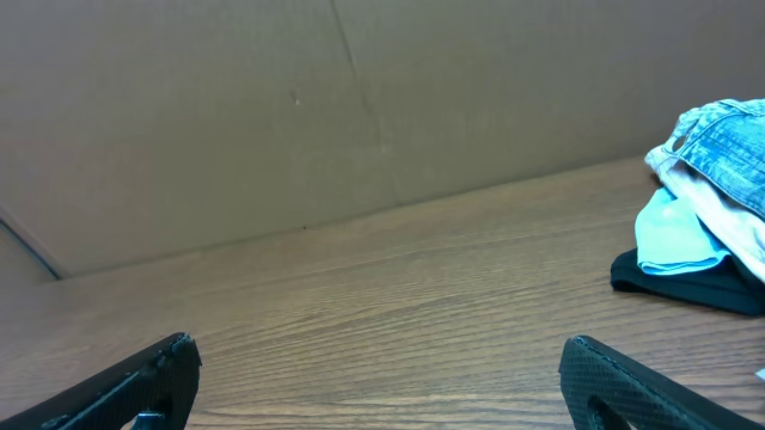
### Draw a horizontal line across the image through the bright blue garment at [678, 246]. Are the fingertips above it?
No

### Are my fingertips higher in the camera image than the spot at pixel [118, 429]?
Yes

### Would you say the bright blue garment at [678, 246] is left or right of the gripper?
Right

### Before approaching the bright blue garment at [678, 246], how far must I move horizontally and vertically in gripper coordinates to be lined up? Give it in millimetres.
Right 248 millimetres, down 87 millimetres

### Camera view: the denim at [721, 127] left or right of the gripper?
Right

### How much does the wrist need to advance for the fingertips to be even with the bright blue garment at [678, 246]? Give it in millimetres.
210 millimetres

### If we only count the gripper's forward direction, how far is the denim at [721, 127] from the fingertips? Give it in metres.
0.284 metres

